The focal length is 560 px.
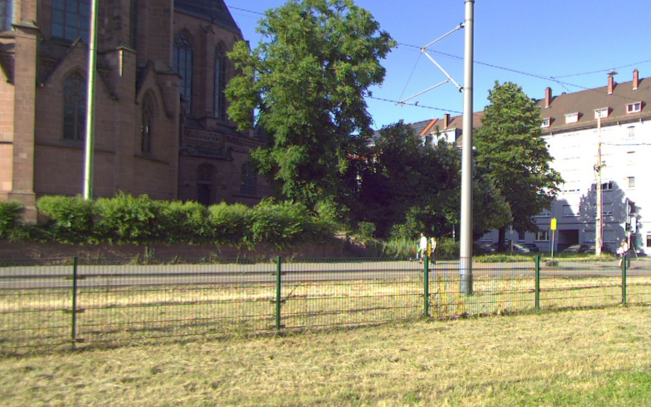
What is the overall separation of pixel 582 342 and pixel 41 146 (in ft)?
102

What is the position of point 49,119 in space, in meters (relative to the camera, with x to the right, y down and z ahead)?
(-14.57, -4.26, 32.35)

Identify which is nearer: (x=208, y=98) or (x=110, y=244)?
(x=110, y=244)

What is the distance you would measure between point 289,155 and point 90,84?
12044 mm

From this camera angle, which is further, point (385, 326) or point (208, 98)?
point (208, 98)

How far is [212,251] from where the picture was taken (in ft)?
97.6

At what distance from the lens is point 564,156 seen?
226 ft

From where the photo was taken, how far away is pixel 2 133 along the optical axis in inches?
1240

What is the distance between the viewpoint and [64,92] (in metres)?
33.1

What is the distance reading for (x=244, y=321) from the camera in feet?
27.3

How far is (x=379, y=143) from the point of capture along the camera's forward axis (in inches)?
1637

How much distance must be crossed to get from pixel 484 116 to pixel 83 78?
3599cm

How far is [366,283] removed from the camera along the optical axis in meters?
17.4

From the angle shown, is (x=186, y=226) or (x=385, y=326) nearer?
(x=385, y=326)

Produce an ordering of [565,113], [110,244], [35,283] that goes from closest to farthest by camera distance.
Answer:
1. [35,283]
2. [110,244]
3. [565,113]

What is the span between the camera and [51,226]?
1058 inches

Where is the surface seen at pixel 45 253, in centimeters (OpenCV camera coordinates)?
(-1235, 218, 2679)

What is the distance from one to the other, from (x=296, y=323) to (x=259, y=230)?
71.7 feet

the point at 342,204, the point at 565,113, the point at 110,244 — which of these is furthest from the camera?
the point at 565,113

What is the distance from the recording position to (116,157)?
3387 cm

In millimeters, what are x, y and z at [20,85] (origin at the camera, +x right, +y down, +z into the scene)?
(-15506, -5786, 31373)

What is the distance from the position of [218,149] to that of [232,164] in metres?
2.38

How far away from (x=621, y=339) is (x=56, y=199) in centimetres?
2532
